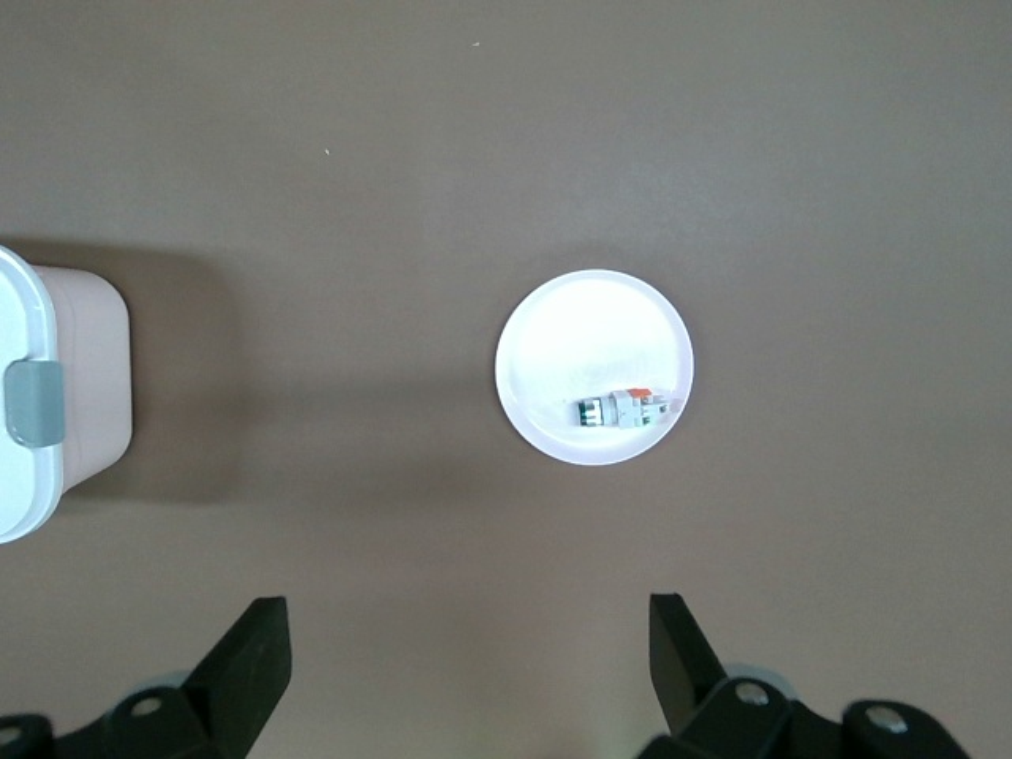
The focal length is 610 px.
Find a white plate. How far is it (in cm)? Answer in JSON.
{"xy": [555, 356], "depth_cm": 58.8}
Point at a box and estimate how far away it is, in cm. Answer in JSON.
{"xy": [40, 396], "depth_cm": 45.0}
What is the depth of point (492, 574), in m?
0.628
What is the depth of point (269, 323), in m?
0.594
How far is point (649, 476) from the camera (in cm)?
60.7
